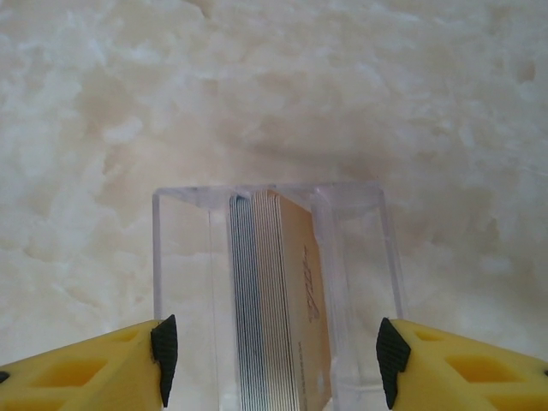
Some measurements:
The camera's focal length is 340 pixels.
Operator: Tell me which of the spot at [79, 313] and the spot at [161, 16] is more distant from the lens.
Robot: spot at [161, 16]
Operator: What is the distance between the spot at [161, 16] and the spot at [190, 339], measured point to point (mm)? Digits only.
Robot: 215
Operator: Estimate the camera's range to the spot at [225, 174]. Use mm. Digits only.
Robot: 207
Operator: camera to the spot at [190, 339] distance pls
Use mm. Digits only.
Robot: 185
